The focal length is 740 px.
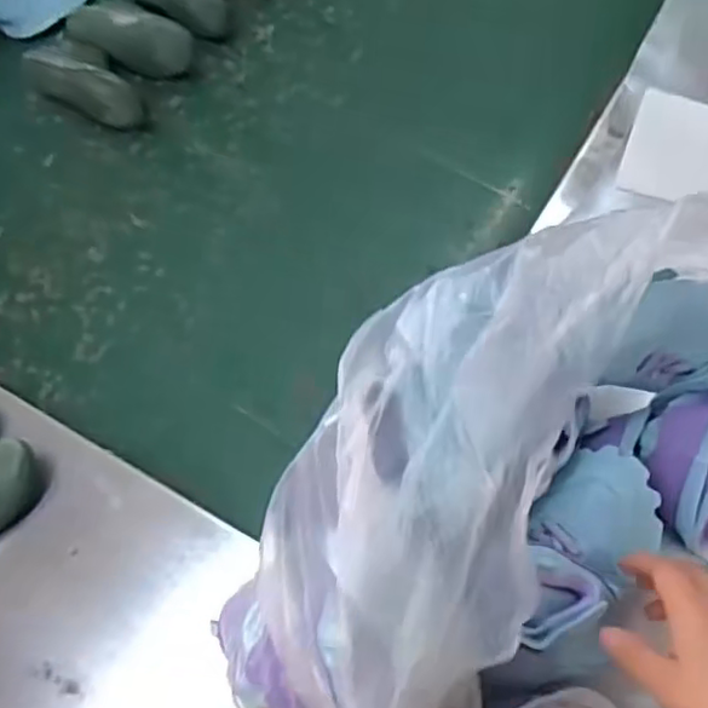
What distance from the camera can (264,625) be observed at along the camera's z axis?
44.0cm

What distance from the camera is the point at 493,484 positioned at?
338 millimetres

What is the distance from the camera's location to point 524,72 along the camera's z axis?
2.560 ft

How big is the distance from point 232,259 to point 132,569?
0.962 feet

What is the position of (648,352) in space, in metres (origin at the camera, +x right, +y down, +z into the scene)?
(0.194, 0.000, 0.476)

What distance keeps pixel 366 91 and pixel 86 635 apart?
1.870ft

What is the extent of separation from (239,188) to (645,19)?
0.432 meters

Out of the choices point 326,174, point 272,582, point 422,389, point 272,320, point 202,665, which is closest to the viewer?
point 422,389

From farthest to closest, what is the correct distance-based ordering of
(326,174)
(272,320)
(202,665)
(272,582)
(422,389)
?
(326,174), (272,320), (202,665), (272,582), (422,389)

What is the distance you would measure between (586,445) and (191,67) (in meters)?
0.580

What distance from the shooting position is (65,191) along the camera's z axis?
808 millimetres

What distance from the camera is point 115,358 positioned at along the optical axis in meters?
0.705

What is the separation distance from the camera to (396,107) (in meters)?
0.783

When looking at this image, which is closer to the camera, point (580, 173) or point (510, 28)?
point (580, 173)

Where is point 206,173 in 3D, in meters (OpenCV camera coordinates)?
(-0.138, -0.167, 0.787)

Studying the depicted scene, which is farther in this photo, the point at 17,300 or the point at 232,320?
the point at 17,300

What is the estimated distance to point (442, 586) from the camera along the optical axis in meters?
0.342

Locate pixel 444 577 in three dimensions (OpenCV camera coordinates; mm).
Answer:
(44, 108, 342)

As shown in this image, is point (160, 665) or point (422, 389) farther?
point (160, 665)

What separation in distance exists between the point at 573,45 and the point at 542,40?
0.103 ft

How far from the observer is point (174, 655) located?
23.01 inches

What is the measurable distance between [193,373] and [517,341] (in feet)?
1.237

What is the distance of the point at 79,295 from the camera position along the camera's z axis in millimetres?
744
